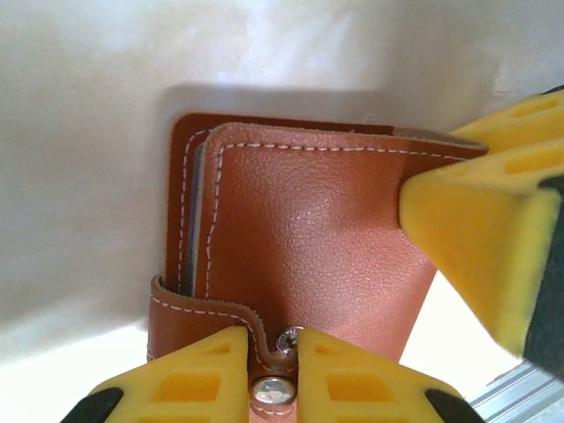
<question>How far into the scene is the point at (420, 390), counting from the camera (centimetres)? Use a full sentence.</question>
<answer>Measured from the camera, the point at (420, 390) is 6.4 centimetres away.</answer>
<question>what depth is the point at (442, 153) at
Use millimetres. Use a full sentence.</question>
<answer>In this image, the depth of the point at (442, 153) is roughly 91 millimetres.</answer>
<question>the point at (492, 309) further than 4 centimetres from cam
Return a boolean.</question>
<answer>true</answer>
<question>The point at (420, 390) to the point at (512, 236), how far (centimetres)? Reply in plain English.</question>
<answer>Straight-line distance, the point at (420, 390) to the point at (512, 236): 3.0 centimetres.</answer>
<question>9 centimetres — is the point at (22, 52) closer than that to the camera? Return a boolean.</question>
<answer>true</answer>
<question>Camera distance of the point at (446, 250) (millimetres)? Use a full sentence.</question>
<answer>The point at (446, 250) is at a depth of 83 millimetres.</answer>
